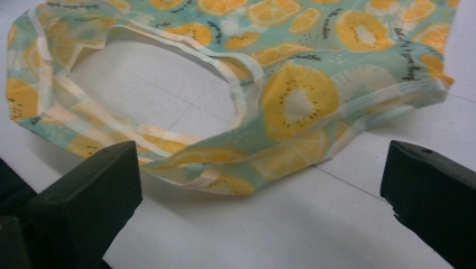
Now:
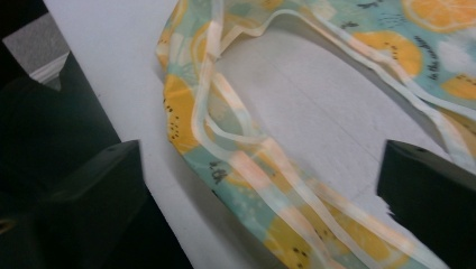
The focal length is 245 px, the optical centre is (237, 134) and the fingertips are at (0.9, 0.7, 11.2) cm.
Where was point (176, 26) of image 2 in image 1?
[10, 45]
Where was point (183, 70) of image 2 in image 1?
[20, 73]
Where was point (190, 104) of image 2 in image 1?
[34, 96]
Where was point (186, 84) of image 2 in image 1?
[27, 83]
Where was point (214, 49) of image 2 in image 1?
[46, 55]
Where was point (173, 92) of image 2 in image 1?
[15, 89]
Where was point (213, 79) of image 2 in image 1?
[57, 79]
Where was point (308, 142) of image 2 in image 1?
[138, 104]
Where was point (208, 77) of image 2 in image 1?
[49, 77]
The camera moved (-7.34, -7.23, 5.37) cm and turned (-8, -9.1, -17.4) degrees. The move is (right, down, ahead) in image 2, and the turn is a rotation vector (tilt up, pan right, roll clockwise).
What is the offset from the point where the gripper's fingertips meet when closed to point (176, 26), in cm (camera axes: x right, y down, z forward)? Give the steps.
Same point in image 1: (10, 45)
Lens distortion: small
Without the rotation = (10, 45) rotated by (8, 9.1, 17.4) degrees = (98, -40)
Disparity in x = 98 - 176 = -78 px
Pixels from centre = 98 - 237 = -139 px
Depth = (focal length · move right - pixels from centre · move ahead) / disparity = (245 · (-7.34) - (-139) · 5.37) / (-78) = (-1798.3 - (-746.43)) / (-78) = -1051.87 / (-78) = 13.5 cm
Right of the camera = (x - centre x) · depth / focal length = (176 - 237) · 13.5 / 245 = -3.4 cm
Down from the camera = (y - centre y) · depth / focal length = (26 - 134) · 13.5 / 245 = -6.0 cm
From the fingertips = (right, down, depth) - fingertips = (-3.4, -6.0, 13.5) - (0.9, 0.7, 11.2) = (-4.3, -6.7, 2.3) cm
Between the fingers? no
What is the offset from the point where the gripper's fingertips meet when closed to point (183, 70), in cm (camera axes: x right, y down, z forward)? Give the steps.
Same point in image 1: (20, 73)
Lens distortion: small
Without the rotation = (20, 73) rotated by (8, 9.1, 17.4) degrees = (101, -10)
Disparity in x = 101 - 183 = -82 px
Pixels from centre = 101 - 237 = -136 px
Depth = (focal length · move right - pixels from centre · move ahead) / disparity = (245 · (-7.34) - (-136) · 5.37) / (-82) = (-1798.3 - (-730.32)) / (-82) = -1067.98 / (-82) = 13.0 cm
Right of the camera = (x - centre x) · depth / focal length = (183 - 237) · 13.0 / 245 = -2.9 cm
Down from the camera = (y - centre y) · depth / focal length = (70 - 134) · 13.0 / 245 = -3.4 cm
From the fingertips = (right, down, depth) - fingertips = (-2.9, -3.4, 13.0) - (0.9, 0.7, 11.2) = (-3.8, -4.1, 1.8) cm
Between the fingers? no
